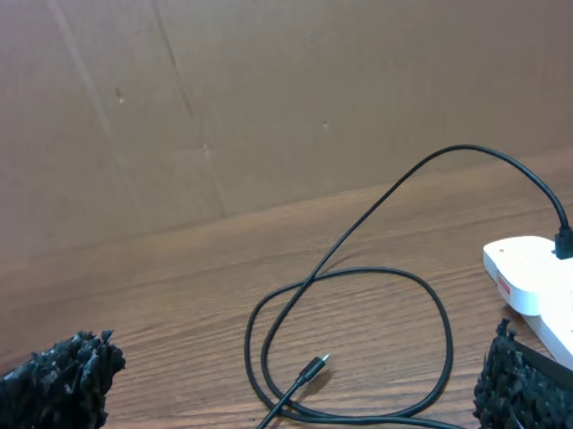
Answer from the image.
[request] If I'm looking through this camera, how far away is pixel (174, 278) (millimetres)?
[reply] 520
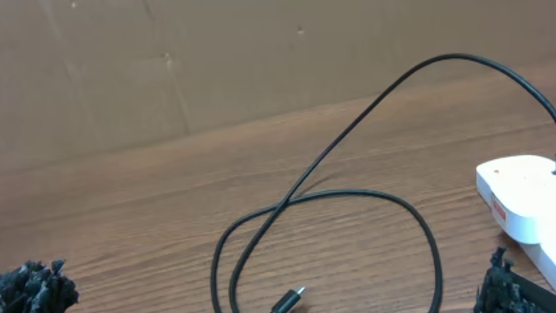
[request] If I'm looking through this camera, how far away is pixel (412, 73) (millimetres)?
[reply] 565
